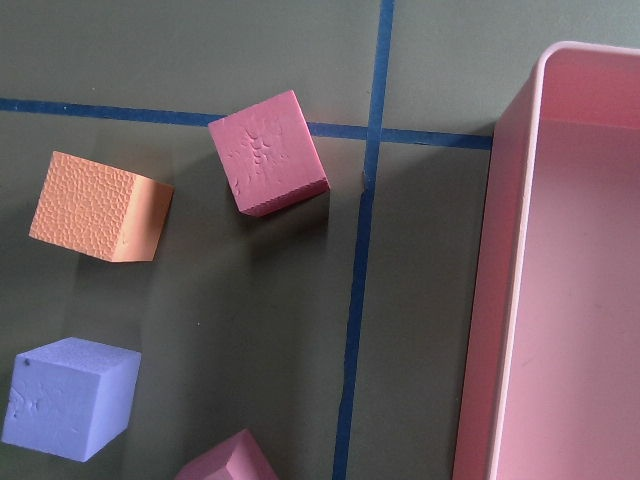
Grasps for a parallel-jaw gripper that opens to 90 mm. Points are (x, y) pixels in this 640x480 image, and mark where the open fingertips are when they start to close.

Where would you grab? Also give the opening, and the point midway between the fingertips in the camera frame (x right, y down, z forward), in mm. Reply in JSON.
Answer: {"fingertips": [[92, 264], [116, 152]], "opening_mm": 82, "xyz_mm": [-155, -21, 331]}

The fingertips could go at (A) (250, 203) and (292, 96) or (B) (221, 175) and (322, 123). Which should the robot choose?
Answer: B

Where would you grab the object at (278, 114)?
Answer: [[221, 181], [329, 138]]

